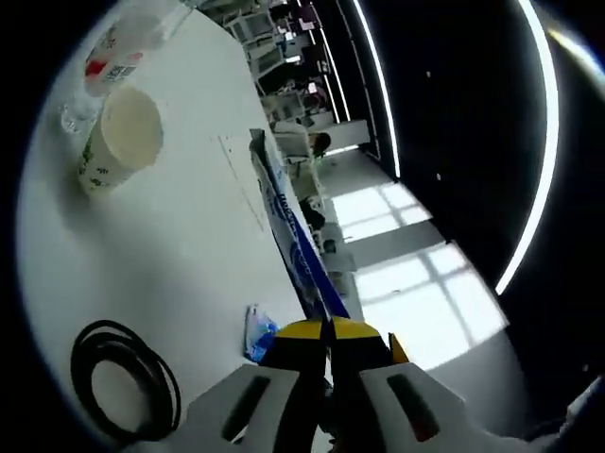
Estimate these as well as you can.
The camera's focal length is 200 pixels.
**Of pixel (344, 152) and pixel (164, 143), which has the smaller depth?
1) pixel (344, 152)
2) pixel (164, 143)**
2

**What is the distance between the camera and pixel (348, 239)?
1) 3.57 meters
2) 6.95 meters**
1

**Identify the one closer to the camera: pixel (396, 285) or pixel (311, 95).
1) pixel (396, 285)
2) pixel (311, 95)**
1

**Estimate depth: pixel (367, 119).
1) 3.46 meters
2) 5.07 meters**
2

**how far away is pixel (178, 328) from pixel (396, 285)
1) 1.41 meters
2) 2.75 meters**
2

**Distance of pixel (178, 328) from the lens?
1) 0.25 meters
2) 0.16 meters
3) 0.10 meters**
2

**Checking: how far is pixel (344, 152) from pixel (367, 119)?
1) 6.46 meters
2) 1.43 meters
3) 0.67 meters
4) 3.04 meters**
2

